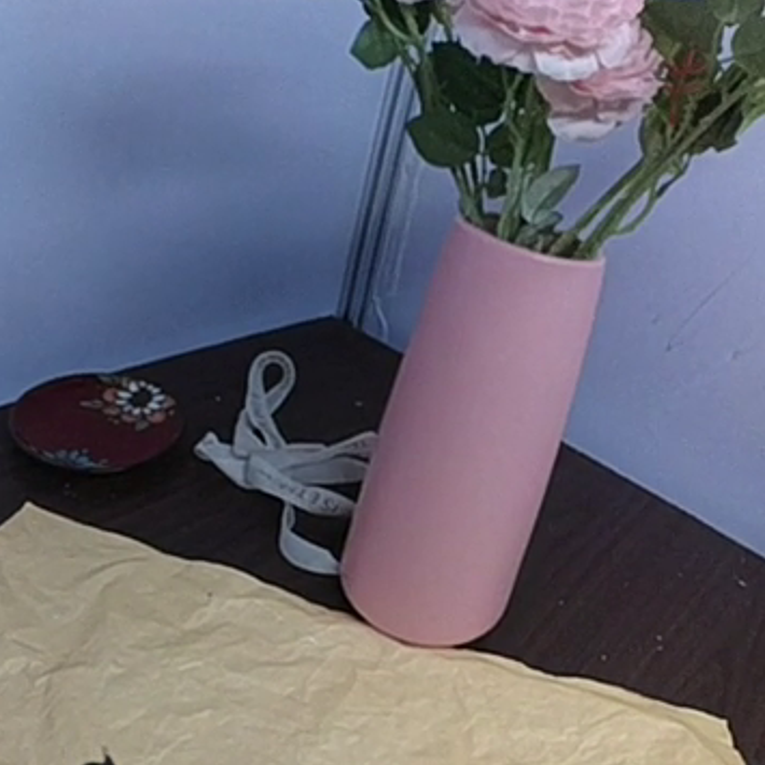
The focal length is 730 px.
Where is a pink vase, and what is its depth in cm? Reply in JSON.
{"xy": [481, 397], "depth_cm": 38.8}
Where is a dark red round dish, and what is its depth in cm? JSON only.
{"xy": [85, 421], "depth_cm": 59.9}
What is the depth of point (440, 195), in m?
0.862
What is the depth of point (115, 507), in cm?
52.4
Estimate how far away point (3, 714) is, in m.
0.344
